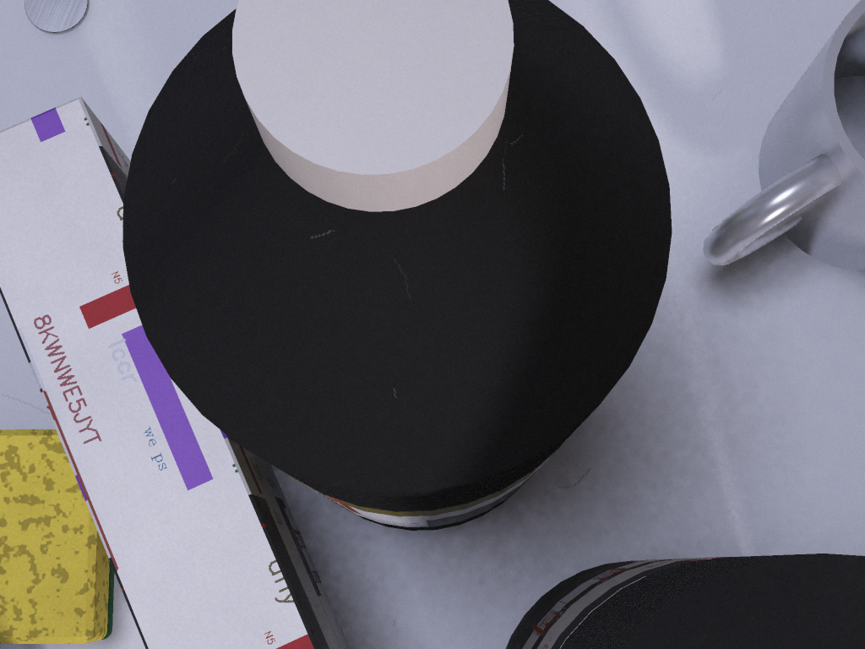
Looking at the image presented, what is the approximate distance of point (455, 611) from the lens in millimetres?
448

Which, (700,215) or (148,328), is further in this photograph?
(700,215)

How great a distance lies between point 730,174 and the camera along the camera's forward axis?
471mm

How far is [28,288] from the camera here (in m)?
0.37

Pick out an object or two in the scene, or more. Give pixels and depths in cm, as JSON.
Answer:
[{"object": "mug", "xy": [824, 160], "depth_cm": 39.9}]

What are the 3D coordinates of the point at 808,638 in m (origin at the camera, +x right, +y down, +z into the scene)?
(0.052, 0.043, 0.200)

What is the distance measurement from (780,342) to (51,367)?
229 mm

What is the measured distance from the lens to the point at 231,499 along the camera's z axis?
0.36 metres

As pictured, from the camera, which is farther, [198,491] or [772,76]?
[772,76]

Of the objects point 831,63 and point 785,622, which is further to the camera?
point 831,63

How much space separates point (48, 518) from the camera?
0.43 metres

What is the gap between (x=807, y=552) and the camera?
1.478 feet

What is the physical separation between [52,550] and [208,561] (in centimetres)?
8.6

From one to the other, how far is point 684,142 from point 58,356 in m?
0.22

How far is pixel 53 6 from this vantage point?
48.0cm

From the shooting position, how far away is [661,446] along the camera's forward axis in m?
0.46

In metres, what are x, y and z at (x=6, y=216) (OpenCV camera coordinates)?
(-0.111, -0.028, 0.375)

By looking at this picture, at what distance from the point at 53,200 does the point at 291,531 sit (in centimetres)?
12.1
